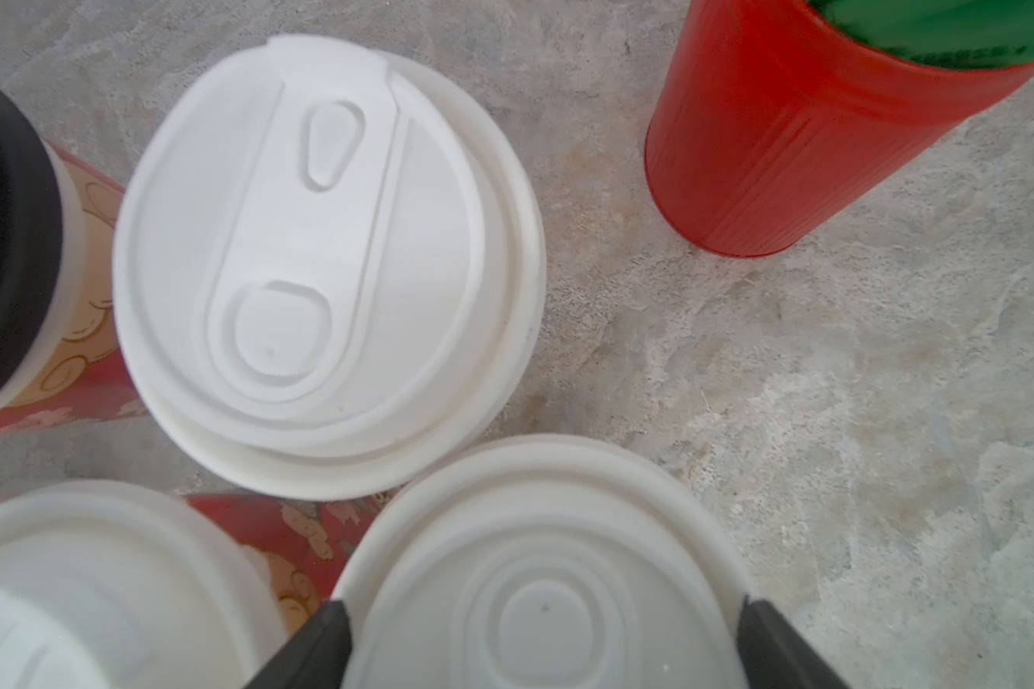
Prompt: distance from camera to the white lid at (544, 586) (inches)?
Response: 3.4 inches.

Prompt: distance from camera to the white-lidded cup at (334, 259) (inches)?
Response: 3.9 inches.

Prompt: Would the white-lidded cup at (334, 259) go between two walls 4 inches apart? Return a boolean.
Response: True

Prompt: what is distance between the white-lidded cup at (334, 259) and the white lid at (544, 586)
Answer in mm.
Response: 67 millimeters.

